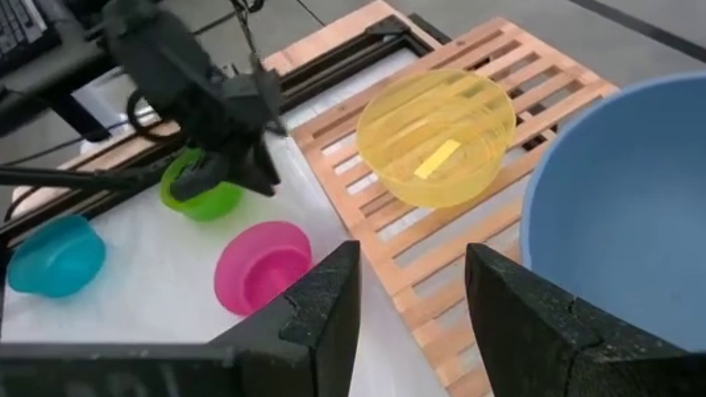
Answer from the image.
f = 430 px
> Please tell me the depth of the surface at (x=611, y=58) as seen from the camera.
171.0 centimeters.
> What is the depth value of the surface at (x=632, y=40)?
173.7 centimeters.
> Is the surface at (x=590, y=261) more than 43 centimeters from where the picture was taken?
No.
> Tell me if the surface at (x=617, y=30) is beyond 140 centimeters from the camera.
Yes.
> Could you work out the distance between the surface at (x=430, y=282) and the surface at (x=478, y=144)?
12.0 centimeters.
